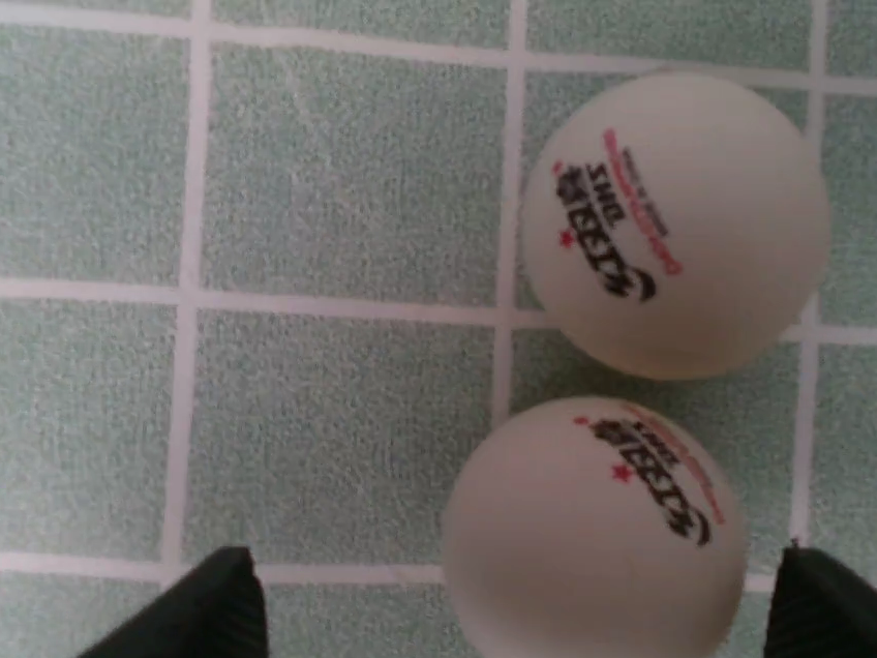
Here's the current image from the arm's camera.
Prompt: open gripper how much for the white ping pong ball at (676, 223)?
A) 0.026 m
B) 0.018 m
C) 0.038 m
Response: C) 0.038 m

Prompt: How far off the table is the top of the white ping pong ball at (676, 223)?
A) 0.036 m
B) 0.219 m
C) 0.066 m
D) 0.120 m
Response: A) 0.036 m

